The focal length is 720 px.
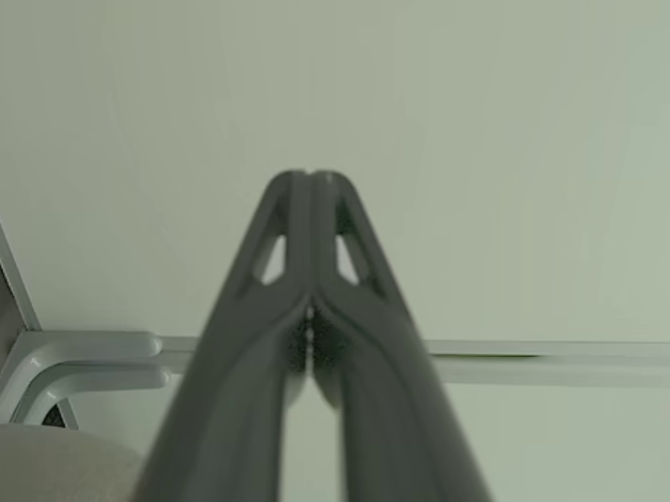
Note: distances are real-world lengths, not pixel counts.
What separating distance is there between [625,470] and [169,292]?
24.44 inches

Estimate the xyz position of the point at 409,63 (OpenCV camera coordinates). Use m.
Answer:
(0.067, -0.165, 0.619)

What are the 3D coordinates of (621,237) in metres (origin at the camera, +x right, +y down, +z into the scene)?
(0.286, -0.016, 0.736)

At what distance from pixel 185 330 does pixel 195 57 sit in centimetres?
37.4

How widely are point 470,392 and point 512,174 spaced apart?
30.4 centimetres

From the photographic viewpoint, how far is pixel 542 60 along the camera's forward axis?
60.6cm

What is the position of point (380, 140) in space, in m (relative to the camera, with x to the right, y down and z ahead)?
(0.044, -0.106, 0.678)

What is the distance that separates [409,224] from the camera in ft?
2.459

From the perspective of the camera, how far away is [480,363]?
34.83 inches

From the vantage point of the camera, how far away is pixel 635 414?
896mm

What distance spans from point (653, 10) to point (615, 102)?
88mm

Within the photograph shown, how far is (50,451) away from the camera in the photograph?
643 mm

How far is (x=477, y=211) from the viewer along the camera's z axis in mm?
730

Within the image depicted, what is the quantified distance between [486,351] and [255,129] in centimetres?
39.5

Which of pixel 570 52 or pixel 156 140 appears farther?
pixel 156 140

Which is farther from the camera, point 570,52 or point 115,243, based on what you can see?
point 115,243

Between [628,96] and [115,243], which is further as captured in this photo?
[115,243]

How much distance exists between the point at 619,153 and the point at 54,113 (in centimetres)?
53.6

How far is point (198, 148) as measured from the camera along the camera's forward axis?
696 mm

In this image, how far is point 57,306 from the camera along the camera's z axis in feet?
2.827

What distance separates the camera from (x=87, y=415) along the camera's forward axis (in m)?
1.002
